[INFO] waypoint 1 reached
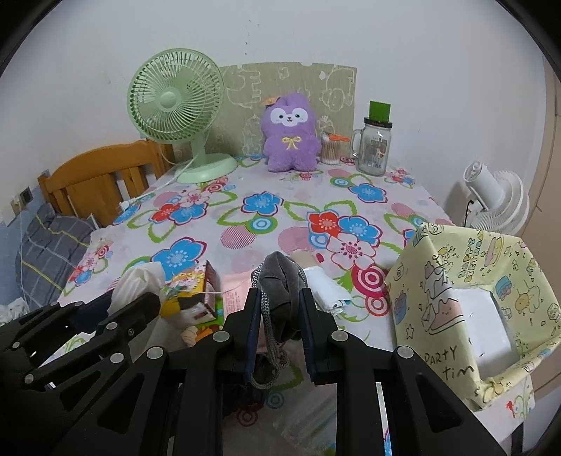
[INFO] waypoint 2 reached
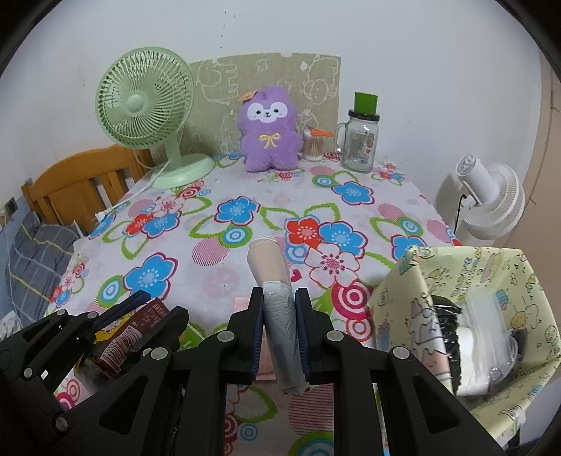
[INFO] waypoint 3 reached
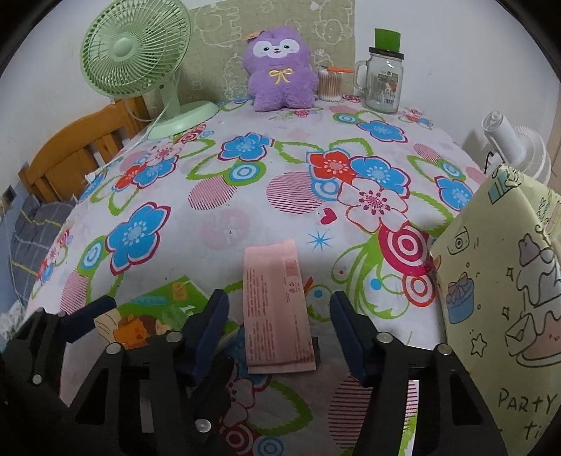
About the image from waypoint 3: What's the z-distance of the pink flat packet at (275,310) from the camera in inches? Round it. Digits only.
5

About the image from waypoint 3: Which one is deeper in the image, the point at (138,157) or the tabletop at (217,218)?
point at (138,157)

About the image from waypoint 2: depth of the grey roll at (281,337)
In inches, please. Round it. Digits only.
4

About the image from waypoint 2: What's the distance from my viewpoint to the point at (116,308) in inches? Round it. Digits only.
4

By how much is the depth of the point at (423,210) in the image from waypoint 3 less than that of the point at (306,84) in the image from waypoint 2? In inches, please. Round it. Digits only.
11

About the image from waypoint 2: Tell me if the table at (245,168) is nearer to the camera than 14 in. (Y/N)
N

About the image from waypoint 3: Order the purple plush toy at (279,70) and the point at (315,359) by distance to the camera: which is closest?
point at (315,359)

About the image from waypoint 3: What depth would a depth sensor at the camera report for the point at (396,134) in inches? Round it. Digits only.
11

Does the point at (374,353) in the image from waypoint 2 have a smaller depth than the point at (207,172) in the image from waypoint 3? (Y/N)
Y

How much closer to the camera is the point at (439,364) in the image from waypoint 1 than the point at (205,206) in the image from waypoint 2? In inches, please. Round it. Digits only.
11

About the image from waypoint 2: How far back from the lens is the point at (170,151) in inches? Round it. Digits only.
17

